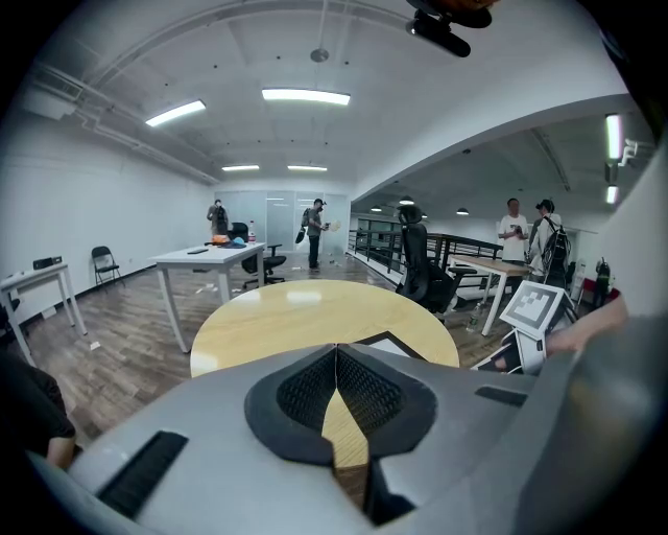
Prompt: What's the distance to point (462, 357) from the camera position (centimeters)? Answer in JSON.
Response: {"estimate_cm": 103.8}

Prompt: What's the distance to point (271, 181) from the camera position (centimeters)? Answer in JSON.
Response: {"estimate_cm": 497.6}

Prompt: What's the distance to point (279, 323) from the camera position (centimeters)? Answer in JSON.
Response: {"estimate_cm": 34.3}

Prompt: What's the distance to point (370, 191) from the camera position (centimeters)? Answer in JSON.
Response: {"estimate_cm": 415.1}

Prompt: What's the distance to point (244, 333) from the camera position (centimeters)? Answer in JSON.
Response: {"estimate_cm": 28.9}

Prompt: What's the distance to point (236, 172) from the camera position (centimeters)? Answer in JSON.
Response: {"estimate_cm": 465.3}

